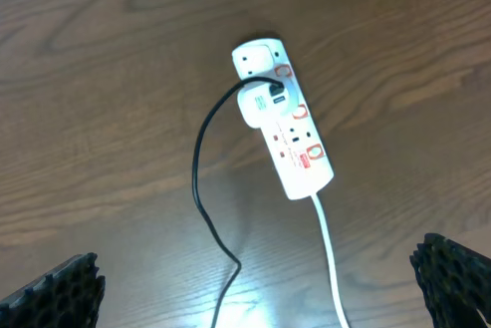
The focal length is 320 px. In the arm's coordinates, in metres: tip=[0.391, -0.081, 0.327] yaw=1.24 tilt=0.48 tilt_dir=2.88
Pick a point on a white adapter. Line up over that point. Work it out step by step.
White adapter: at (275, 111)
Spot straight below the gripper: (255, 193)
Gap right in the image: about 0.023 m
Gap up in the image: about 0.100 m
Image right, in the arm's axes = (cos(yaw), sin(yaw)) = (cos(1.24), sin(1.24)) = (0.325, 0.946)
Image up, in the arm's axes = (-sin(yaw), cos(yaw)) = (-0.946, 0.325)
Move = gap right * image right + gap up * image up = 0.023 * (0.325, 0.946) + 0.100 * (-0.946, 0.325) = (-0.087, 0.054) m
New position = tip + move = (0.391, -0.081) + (-0.087, 0.054) = (0.304, -0.027) m
Distance to move = sqrt((-0.087)^2 + 0.054^2) = 0.102 m
Lined up before moving (within 0.02 m)? 0.102 >= 0.02, so no
